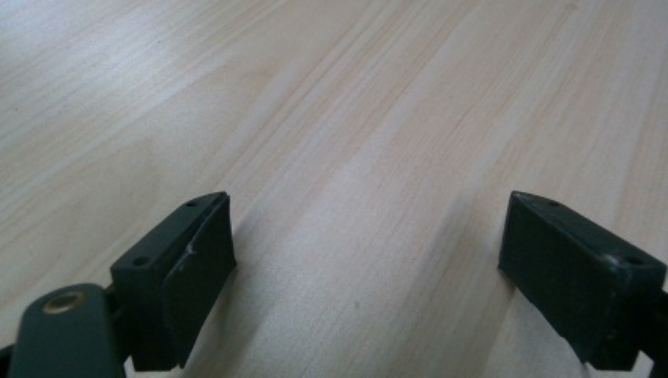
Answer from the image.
which one is more distant the spot at column 407, row 208 or the spot at column 178, row 265
Reply in plain English.
the spot at column 407, row 208
which one is more distant the spot at column 446, row 240 or the spot at column 265, row 123
Reply in plain English.
the spot at column 265, row 123
which one is more distant the spot at column 279, row 156 or the spot at column 375, row 311
Reply in plain English.
the spot at column 279, row 156
how far away is the spot at column 563, row 156 from the camera in this shot
Answer in cm. Roughly is fine. Reply in plain English.
The spot at column 563, row 156 sits about 14 cm away.
